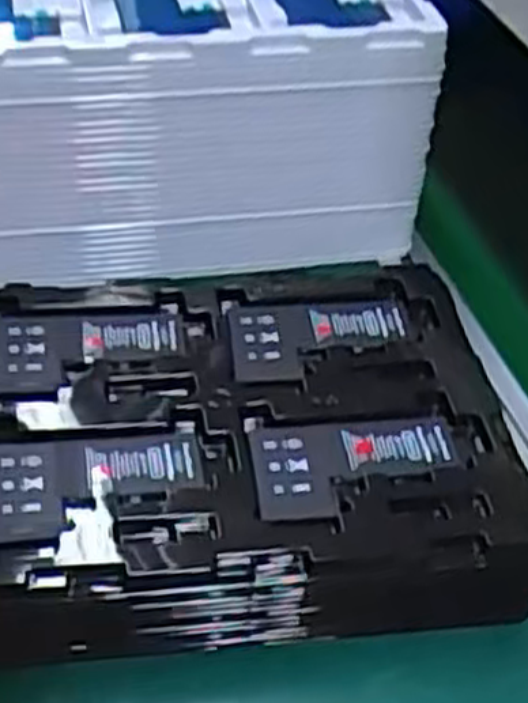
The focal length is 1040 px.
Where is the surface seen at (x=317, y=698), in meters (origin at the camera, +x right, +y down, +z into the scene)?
(0.025, 0.160, 0.470)

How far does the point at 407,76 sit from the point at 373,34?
0.037m

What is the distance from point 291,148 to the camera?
0.666 metres

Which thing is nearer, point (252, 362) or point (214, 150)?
point (252, 362)

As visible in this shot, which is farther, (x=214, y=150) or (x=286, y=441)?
(x=214, y=150)

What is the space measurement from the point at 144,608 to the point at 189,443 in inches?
3.68

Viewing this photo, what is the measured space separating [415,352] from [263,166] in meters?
0.173

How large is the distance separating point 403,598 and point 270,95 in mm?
316

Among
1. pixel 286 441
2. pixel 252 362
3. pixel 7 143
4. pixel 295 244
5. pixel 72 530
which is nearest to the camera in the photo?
pixel 72 530

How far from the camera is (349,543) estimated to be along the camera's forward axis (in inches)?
18.61

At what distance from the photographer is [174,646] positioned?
48.1 centimetres

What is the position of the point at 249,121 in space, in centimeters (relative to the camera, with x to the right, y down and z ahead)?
(-0.9, -13.9, 64.9)

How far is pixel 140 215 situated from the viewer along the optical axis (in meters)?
0.679

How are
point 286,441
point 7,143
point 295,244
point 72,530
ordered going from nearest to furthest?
point 72,530 < point 286,441 < point 7,143 < point 295,244

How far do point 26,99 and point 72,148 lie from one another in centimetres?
4.1

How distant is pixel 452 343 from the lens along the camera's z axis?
0.585 meters

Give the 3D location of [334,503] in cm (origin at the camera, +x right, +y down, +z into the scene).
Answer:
(3.3, 7.2, 49.0)

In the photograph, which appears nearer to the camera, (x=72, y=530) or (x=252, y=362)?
(x=72, y=530)

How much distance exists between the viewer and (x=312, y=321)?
1.951 feet

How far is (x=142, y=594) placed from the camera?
17.77 inches

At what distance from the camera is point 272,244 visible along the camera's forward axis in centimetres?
71.3

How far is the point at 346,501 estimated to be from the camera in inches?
19.38

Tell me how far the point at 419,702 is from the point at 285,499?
11.2 centimetres
